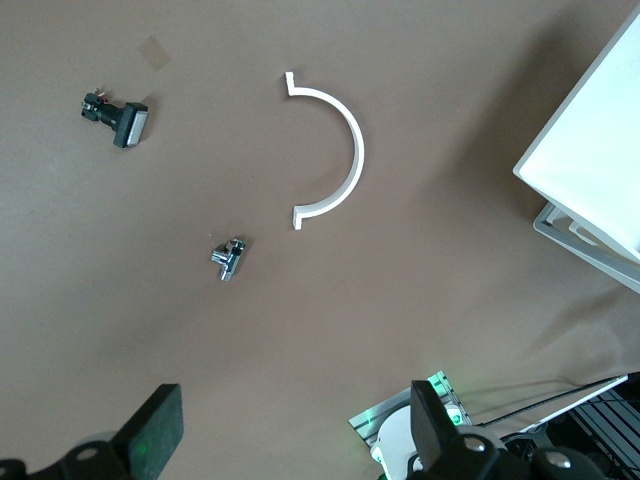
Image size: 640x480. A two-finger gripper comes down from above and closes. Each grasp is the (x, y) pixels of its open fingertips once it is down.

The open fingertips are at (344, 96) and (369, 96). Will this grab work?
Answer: No

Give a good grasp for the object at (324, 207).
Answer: [[344, 152], [368, 151]]

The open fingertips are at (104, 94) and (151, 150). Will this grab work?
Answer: No

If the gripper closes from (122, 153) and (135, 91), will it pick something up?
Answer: Yes

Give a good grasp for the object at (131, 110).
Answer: [[113, 150], [117, 94]]

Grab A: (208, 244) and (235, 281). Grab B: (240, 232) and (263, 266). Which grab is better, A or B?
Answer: A

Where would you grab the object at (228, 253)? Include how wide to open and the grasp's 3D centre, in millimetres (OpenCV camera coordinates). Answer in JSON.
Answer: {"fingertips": [[202, 243], [248, 268]], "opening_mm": 71, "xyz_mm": [-133, 16, 529]}

